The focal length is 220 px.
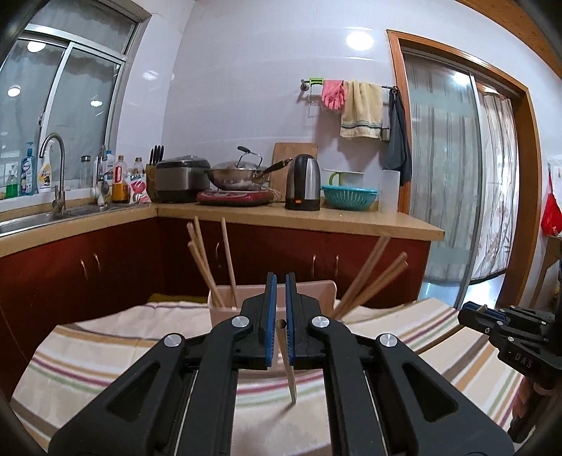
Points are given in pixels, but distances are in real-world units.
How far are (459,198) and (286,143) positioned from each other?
135.8 centimetres

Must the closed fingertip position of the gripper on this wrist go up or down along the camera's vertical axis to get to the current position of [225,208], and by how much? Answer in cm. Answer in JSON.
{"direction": "up", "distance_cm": 10.8}

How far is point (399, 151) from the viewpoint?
3.242ft

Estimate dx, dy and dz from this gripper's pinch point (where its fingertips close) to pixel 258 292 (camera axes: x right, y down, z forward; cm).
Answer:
(-3.3, 6.3, 17.9)

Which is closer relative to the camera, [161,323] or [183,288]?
[161,323]

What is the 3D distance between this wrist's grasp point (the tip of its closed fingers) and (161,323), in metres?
0.421

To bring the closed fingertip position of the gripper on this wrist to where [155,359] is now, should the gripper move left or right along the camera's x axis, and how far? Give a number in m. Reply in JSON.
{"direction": "left", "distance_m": 0.041}

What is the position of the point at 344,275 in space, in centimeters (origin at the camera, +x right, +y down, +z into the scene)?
(21.8, 16.7, 70.8)

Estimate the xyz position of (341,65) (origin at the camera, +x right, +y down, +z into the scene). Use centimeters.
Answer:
(38.6, -102.9, 106.1)

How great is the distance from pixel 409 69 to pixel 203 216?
1.810 m

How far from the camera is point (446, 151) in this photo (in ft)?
3.918

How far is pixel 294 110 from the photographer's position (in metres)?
1.194

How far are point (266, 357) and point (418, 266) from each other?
767 millimetres

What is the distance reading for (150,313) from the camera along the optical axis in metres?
0.427

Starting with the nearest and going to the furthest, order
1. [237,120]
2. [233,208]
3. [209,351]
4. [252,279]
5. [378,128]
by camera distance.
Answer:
[209,351]
[252,279]
[233,208]
[378,128]
[237,120]

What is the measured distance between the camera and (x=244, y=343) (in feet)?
0.225

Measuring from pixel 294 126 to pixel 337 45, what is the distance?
701mm

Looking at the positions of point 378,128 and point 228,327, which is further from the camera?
point 378,128

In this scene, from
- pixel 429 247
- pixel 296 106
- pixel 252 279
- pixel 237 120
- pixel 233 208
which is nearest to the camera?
pixel 429 247

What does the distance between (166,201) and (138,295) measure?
49.9 centimetres

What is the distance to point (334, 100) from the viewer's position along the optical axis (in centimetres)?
101.5

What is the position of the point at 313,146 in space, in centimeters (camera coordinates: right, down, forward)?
(18.6, -46.7, 118.8)

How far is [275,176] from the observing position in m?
1.220

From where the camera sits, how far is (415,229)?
0.614 metres

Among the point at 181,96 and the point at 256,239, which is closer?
the point at 256,239

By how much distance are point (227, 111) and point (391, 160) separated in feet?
3.552

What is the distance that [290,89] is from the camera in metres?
1.174
